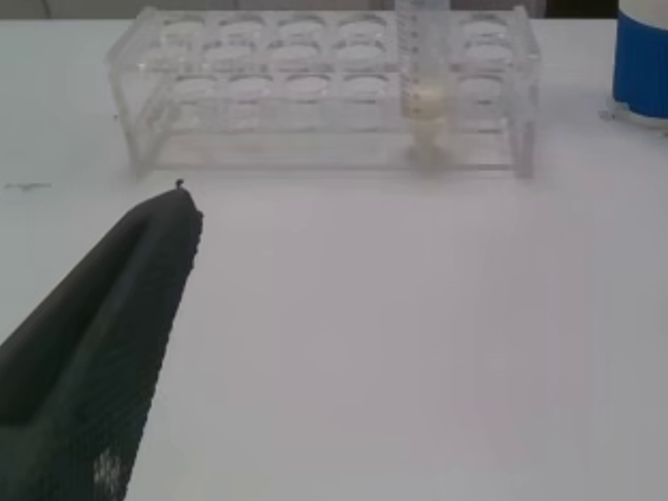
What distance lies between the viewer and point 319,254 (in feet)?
1.179

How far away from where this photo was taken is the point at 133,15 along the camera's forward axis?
144.9 cm

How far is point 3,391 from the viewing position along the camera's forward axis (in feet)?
0.275

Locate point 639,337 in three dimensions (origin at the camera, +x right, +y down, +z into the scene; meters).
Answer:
(0.137, 0.039, 0.299)

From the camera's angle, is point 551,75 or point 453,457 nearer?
point 453,457

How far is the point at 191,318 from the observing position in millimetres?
330

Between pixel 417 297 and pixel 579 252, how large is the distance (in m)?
0.090

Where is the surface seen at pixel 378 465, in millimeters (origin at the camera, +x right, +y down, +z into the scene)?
(17, 81, 262)

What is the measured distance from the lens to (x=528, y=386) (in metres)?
0.283

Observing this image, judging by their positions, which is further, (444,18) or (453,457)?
(444,18)

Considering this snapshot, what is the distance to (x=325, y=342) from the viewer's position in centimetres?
31.3

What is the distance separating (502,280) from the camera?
335 millimetres

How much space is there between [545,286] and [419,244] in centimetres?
6.9

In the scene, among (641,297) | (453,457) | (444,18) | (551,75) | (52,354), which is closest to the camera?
(52,354)

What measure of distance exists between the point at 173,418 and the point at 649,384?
0.646 ft

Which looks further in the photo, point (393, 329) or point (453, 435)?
point (393, 329)

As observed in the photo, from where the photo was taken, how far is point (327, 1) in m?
1.185

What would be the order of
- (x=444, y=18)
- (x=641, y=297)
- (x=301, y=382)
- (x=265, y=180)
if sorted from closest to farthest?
1. (x=301, y=382)
2. (x=641, y=297)
3. (x=444, y=18)
4. (x=265, y=180)

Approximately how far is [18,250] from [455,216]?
0.763 ft

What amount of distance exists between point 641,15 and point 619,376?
23.5 centimetres

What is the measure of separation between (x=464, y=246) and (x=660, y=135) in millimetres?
175

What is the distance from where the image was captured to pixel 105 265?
10.2 cm

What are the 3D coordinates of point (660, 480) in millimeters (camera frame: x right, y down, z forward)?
(121, 85, 244)
